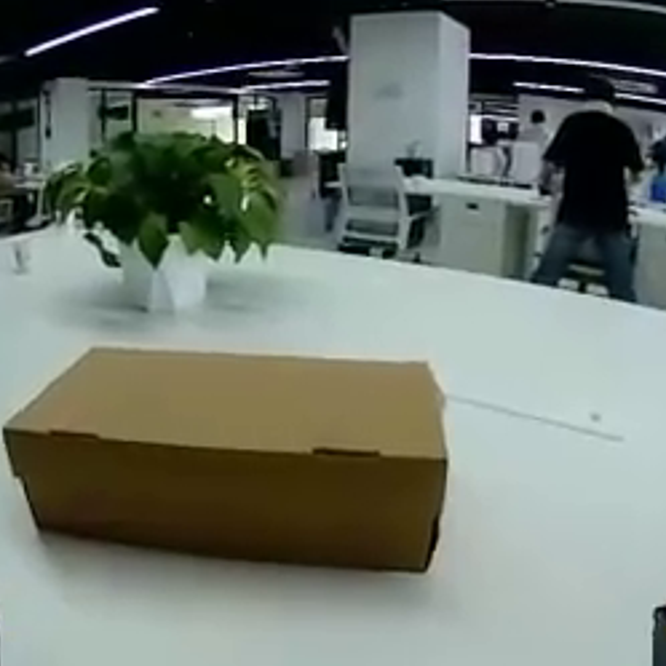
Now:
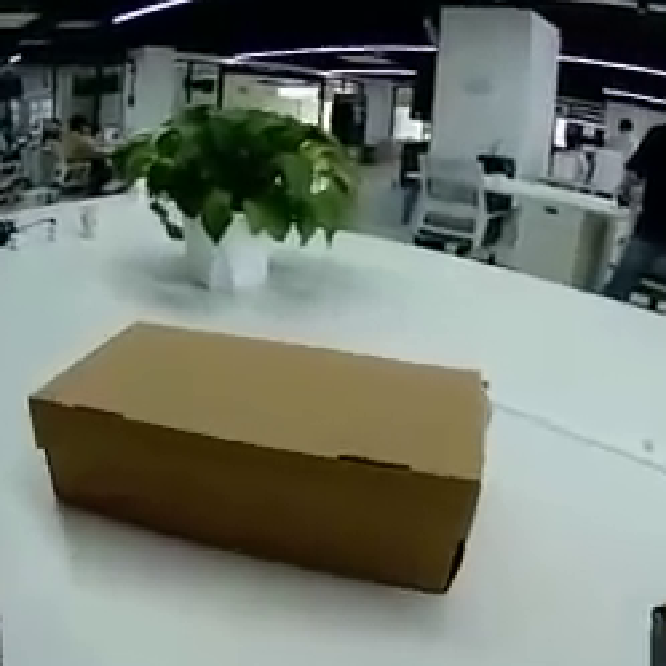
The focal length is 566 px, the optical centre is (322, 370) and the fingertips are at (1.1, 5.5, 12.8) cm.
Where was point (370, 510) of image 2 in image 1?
[344, 500]
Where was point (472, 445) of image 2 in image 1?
[433, 428]
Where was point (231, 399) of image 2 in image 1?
[199, 410]
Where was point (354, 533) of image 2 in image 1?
[331, 524]
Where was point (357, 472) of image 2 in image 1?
[329, 464]
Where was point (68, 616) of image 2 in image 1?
[60, 635]
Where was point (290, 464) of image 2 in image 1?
[265, 464]
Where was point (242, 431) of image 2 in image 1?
[214, 439]
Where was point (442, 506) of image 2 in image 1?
[415, 487]
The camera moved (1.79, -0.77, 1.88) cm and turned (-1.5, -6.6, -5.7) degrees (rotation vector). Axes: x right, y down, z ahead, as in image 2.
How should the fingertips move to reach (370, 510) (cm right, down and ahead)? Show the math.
Match in image 1: (344, 500)
Lens distortion: small
With the camera's turn undone = (344, 500) rotated by (1.5, 6.6, 5.7) degrees = (397, 490)
Parallax in x = 397 - 370 = 27 px
Pixels from centre = 397 - 322 = 75 px
Depth = (focal length * move right - pixels from centre * move ahead) / parallax = (566 * 1.79 - 75 * 1.88) / 27 = (1013.14 - 141) / 27 = 872.14 / 27 = 32.3 cm
Right of the camera ~ 2.8 cm
Down from the camera ~ 8.2 cm
Offset = (right, down, depth) - fingertips = (2.8, 8.2, 32.3) - (1.1, 5.5, 12.8) = (1.7, 2.7, 19.5) cm
Would the fingertips close on that exact spot? no
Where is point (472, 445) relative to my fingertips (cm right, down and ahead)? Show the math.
Match in image 1: (433, 428)
Lens distortion: too large to triangulate
Depth by eye ~ 32.8 cm
Right of the camera ~ 9.0 cm
Down from the camera ~ 4.5 cm
Offset = (right, down, depth) - fingertips = (9.0, 4.5, 32.8) - (1.1, 5.5, 12.8) = (7.9, -1.0, 20.0) cm
Would the fingertips close on that exact spot? no
